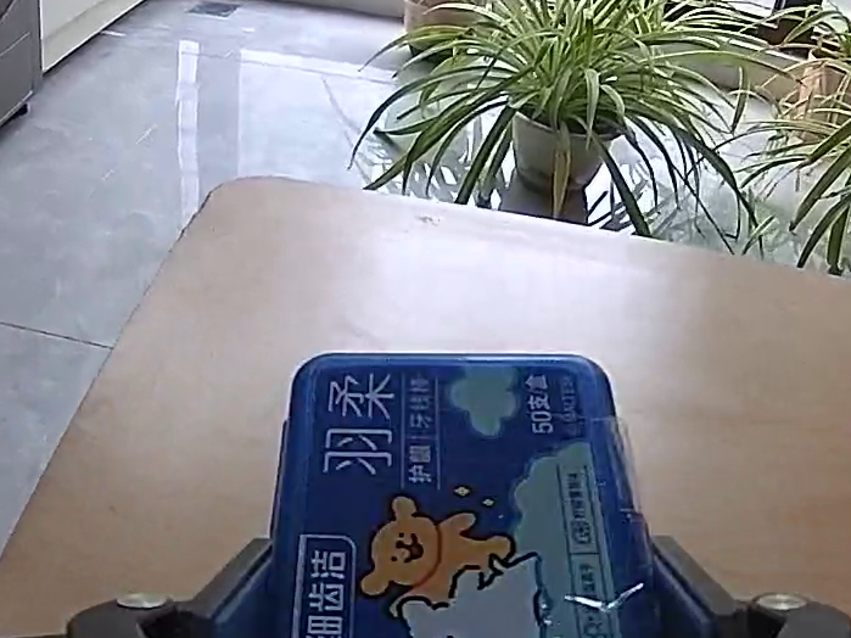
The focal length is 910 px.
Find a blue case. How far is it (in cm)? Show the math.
Pixel: (464, 599)
Edges: (269, 585), (652, 588)
Apparent size = √((652 - 269)² + (588 - 585)²) = 383 px
True size ≈ 5.5 cm
Distance from the camera = focal length · true size / apparent size = 910 · 5.5 / 383 = 13.1 cm
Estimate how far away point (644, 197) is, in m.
1.19
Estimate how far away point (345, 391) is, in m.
0.15
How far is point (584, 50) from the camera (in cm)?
106.3
